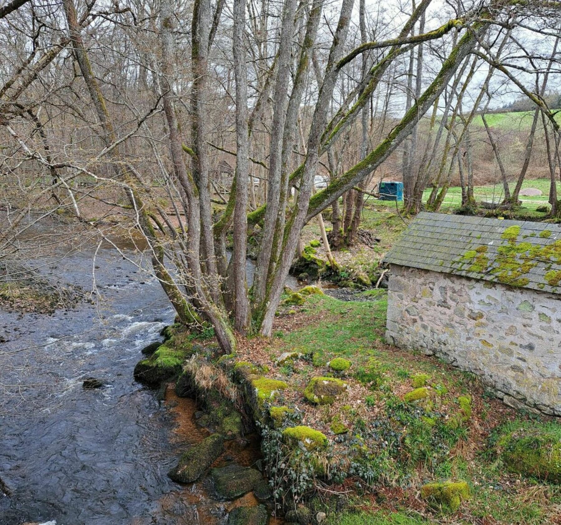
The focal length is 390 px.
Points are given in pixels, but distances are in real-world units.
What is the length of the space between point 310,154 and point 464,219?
3.38 metres

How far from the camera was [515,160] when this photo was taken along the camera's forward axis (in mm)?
24766

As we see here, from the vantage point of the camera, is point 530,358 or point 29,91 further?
point 29,91

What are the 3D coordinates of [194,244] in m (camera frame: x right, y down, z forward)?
(-1.85, -0.39, 8.37)

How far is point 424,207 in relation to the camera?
19.8 m

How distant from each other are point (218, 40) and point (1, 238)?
8937 mm

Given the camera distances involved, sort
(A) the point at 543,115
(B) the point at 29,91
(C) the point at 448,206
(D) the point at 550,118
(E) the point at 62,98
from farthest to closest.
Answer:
(C) the point at 448,206, (A) the point at 543,115, (E) the point at 62,98, (B) the point at 29,91, (D) the point at 550,118

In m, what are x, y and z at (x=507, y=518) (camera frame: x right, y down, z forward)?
(2.75, 3.10, 4.70)

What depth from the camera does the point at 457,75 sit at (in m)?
15.8

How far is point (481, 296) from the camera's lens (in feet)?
21.8

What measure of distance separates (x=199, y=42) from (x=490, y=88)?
586 inches

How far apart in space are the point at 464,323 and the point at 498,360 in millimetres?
782

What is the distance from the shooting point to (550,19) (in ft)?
17.8

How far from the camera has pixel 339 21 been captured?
7.84 m

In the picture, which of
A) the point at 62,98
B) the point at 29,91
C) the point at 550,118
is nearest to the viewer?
the point at 550,118

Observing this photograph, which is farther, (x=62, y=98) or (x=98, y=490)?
(x=62, y=98)

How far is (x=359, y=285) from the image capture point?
591 inches

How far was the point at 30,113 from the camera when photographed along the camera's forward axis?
671 centimetres

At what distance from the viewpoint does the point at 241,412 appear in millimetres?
7141

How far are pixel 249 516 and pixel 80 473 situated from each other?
294 centimetres

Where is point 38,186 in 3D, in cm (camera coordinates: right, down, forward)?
(-381, -119, 612)

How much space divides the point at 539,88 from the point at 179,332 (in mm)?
18768

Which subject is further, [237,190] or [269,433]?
[237,190]
